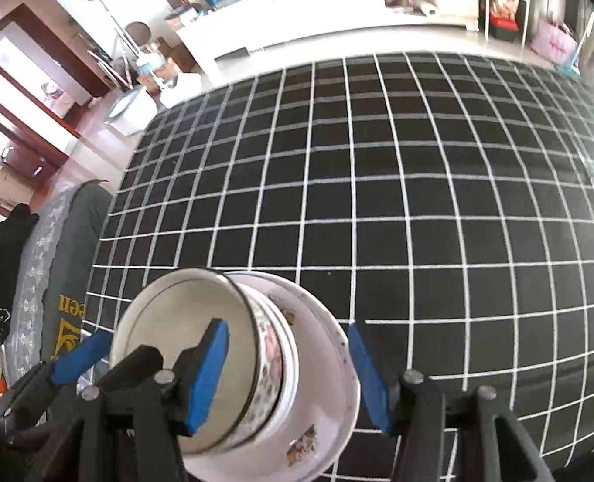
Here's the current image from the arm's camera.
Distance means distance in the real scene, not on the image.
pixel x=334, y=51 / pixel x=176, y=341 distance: 57.3 inches
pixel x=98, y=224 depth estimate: 22.3 inches
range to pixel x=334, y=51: 44.0 inches
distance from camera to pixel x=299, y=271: 9.9 inches
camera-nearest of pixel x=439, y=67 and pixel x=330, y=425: Pixel x=330, y=425
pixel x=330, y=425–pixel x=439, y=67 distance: 18.8 inches
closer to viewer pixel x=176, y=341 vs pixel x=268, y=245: Pixel x=176, y=341
